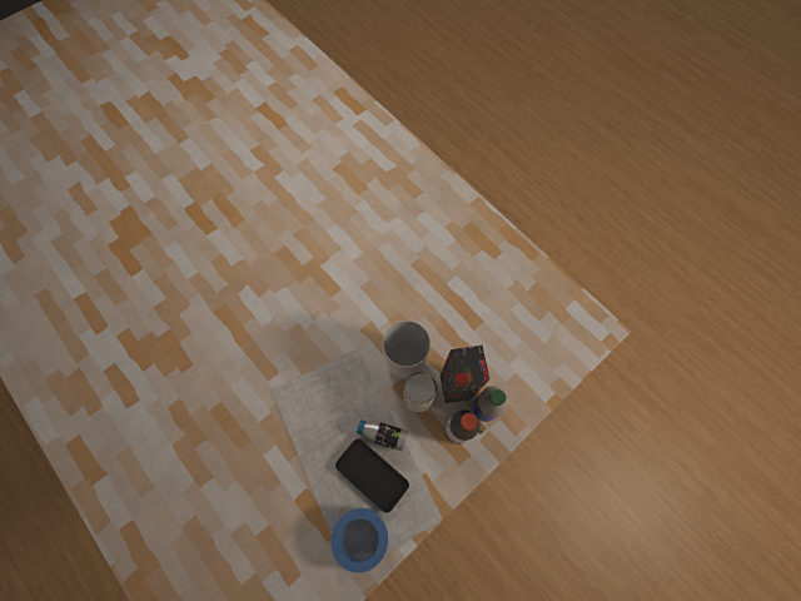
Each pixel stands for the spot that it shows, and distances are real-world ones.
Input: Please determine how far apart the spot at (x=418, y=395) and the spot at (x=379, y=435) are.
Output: 13.0 cm
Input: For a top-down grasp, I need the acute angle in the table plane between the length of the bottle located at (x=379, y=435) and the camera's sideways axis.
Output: 17°
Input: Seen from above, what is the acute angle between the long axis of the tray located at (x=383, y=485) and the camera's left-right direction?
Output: 39°
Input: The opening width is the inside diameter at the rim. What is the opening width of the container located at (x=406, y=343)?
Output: 9.6 cm
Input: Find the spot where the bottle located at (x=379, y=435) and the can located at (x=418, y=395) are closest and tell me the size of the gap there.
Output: 4.6 cm
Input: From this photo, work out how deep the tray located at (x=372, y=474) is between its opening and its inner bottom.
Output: 1.1 cm
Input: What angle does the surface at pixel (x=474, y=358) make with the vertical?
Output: 90°
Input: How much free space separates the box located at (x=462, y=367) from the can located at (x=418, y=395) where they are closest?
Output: 2.5 cm
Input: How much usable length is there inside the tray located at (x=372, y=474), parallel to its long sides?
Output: 14.6 cm
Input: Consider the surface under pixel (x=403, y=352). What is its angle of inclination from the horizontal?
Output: 1°
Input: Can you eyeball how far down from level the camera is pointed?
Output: 69°
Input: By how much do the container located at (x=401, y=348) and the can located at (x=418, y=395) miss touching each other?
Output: 0.8 cm
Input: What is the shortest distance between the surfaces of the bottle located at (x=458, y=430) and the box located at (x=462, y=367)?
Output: 3.4 cm
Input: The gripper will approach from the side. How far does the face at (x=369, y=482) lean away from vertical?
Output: 90°
